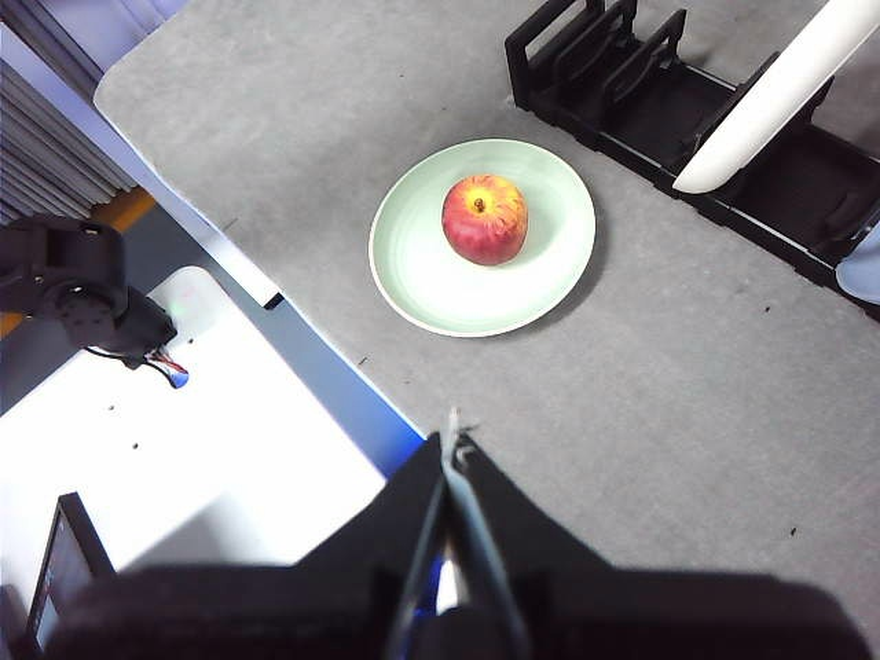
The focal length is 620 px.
the green plate camera range = 54.4cm.
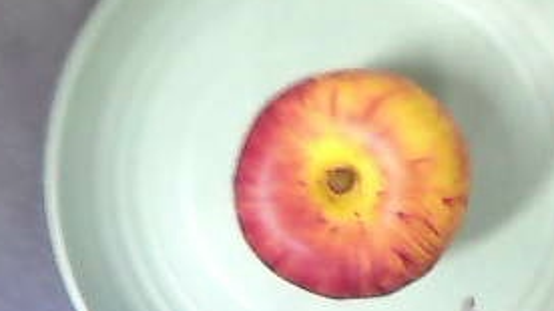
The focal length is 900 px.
the apple camera range = 26.2cm.
